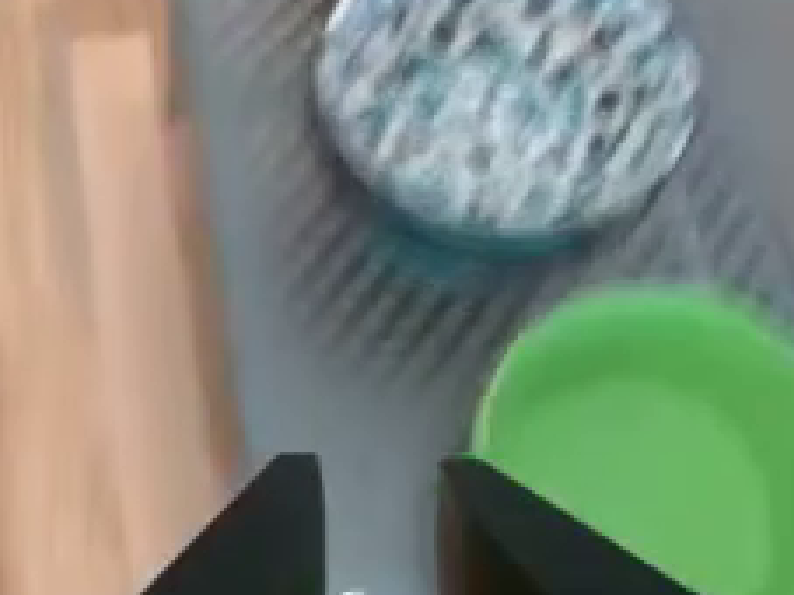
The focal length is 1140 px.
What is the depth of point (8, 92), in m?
0.611
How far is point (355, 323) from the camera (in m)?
0.411
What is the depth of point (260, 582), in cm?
7.7
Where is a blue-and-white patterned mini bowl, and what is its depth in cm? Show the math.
Pixel: (501, 75)
Edge pixels: (321, 61), (691, 114)
Apparent size = √((691 − 321)² + (114 − 61)²) = 374 px
Real size ≈ 12.3 cm
Depth = focal length × real size ÷ apparent size = 1140 × 12.3 ÷ 374 = 37.5 cm
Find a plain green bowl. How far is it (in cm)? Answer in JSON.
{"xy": [666, 414], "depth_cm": 39.0}
